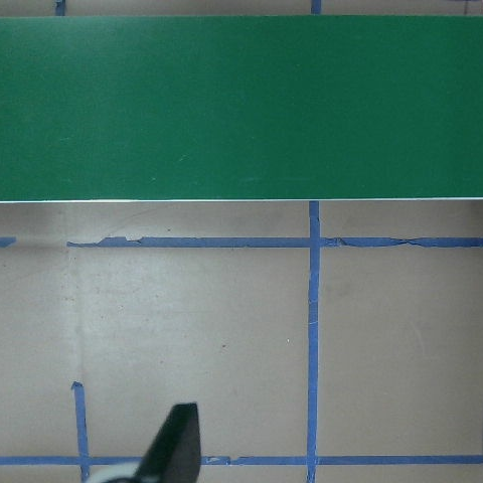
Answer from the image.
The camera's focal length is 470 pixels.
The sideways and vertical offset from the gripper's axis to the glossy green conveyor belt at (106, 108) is 7 in left and 6 in up.
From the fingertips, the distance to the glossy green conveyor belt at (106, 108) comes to 13 in.
